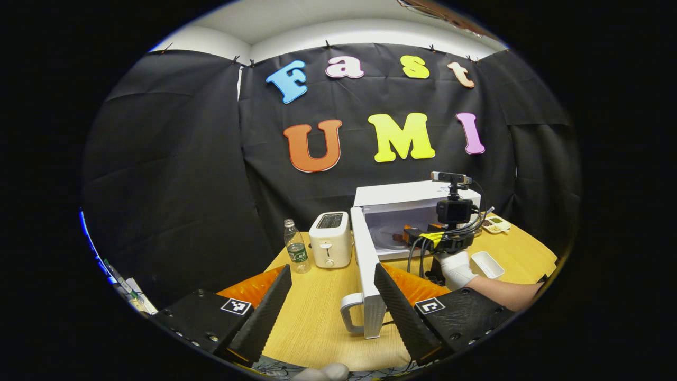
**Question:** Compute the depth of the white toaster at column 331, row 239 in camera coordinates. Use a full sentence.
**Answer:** The camera depth at the white toaster at column 331, row 239 is 18.9in.

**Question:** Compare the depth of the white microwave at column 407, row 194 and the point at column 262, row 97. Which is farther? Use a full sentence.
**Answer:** From the camera's viewpoint, the farther of the white microwave at column 407, row 194 and the point at column 262, row 97 is the point at column 262, row 97.

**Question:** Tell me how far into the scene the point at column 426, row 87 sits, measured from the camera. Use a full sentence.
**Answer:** The point at column 426, row 87 has a depth from the camera of 27.8in.

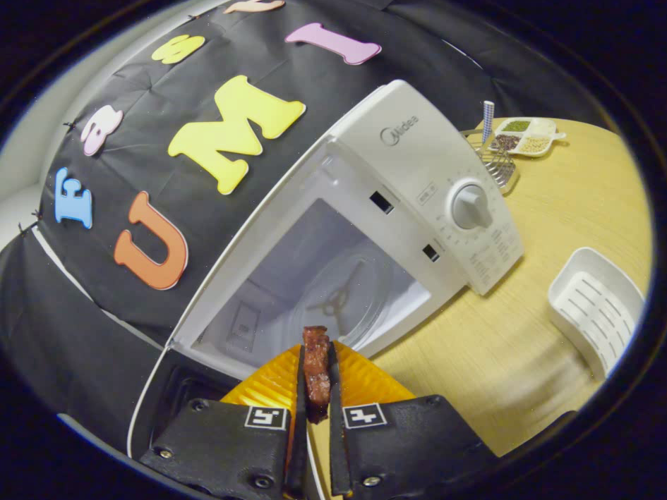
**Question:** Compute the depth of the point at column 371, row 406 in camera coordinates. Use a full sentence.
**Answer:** The camera depth at the point at column 371, row 406 is 2.4in.

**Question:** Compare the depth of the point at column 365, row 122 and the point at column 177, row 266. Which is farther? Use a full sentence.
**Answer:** From the camera's viewpoint, the farther of the point at column 365, row 122 and the point at column 177, row 266 is the point at column 177, row 266.

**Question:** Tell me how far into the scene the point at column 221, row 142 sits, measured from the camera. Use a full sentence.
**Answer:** The point at column 221, row 142 has a depth from the camera of 20.0in.

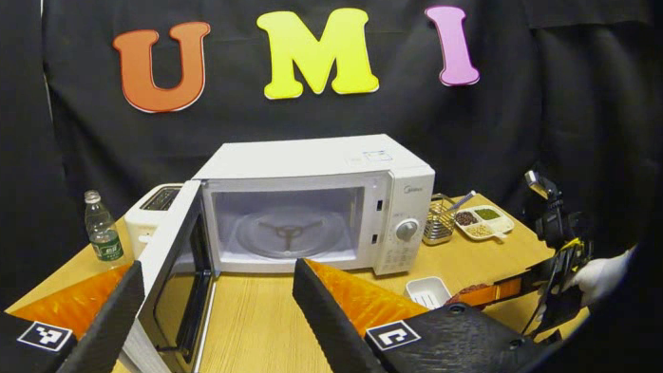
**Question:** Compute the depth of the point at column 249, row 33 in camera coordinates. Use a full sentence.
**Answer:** The camera depth at the point at column 249, row 33 is 28.6in.

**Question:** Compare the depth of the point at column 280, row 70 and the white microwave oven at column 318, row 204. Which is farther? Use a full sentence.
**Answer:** From the camera's viewpoint, the farther of the point at column 280, row 70 and the white microwave oven at column 318, row 204 is the point at column 280, row 70.

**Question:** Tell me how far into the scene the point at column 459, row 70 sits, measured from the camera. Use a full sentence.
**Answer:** The point at column 459, row 70 has a depth from the camera of 33.8in.

